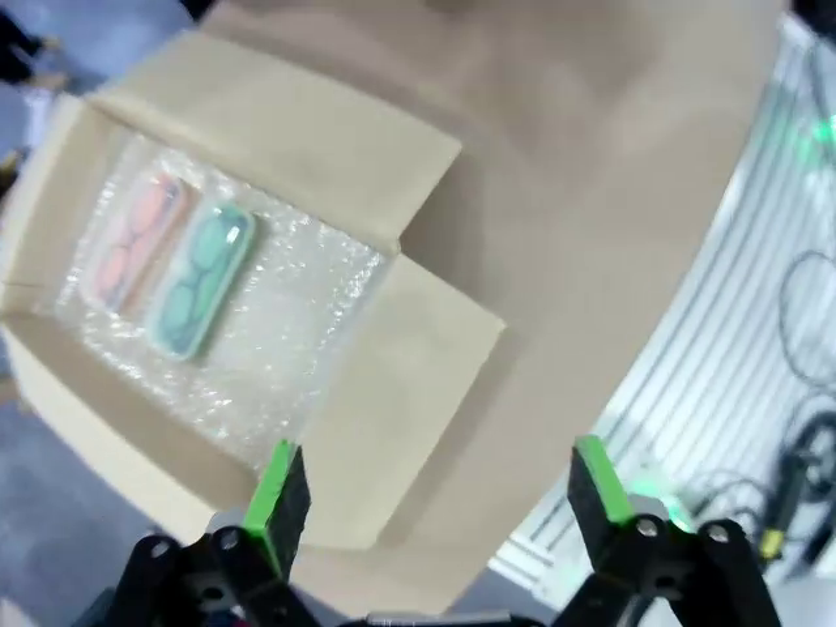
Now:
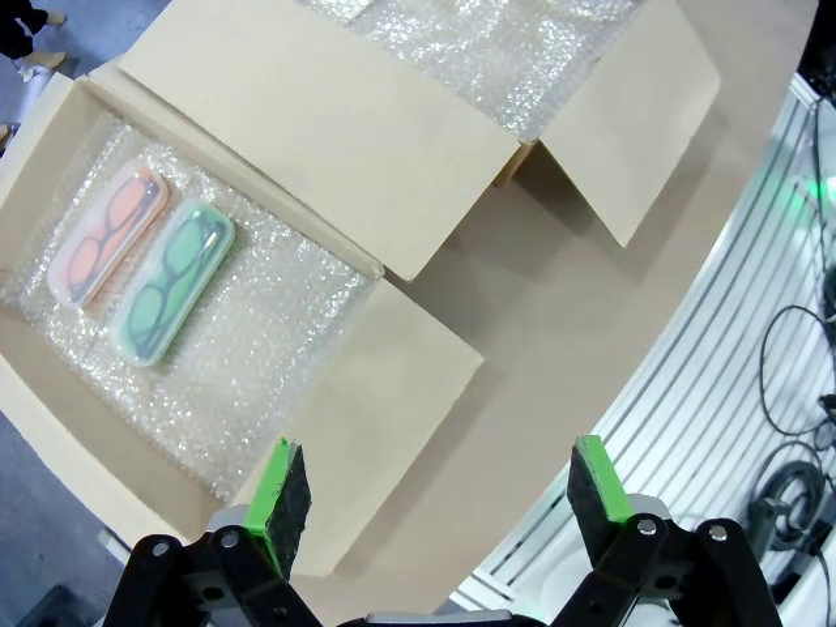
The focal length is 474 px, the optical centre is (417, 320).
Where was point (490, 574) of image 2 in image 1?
[529, 539]
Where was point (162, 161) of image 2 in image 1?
[178, 165]
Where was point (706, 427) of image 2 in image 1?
[732, 378]
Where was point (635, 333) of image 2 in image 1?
[651, 288]
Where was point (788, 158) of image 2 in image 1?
[790, 103]
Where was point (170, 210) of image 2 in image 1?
[191, 211]
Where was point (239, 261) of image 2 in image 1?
[263, 252]
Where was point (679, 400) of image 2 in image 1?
[704, 353]
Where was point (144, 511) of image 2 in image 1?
[189, 500]
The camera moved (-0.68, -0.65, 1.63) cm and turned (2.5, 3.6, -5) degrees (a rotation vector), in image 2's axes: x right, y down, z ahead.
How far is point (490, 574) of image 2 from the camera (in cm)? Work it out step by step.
Same point in image 1: (529, 539)
Lens distortion: too large to triangulate
Estimated depth ≈ 53.4 cm
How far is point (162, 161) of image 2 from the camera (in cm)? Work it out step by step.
Same point in image 1: (178, 165)
Lens distortion: too large to triangulate
Estimated depth ≈ 41.2 cm
